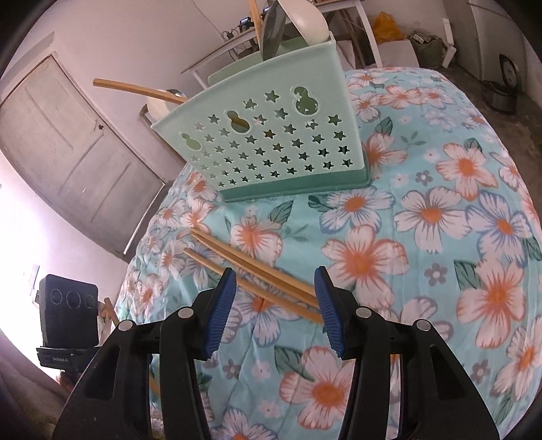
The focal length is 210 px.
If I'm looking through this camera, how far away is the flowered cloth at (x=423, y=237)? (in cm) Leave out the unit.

12.8

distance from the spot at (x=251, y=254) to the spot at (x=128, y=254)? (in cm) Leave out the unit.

168.0

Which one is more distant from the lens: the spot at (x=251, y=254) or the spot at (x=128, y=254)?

spot at (x=128, y=254)

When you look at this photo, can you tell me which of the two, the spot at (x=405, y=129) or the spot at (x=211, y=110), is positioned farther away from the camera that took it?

spot at (x=405, y=129)

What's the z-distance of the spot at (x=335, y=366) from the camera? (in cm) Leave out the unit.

10.9

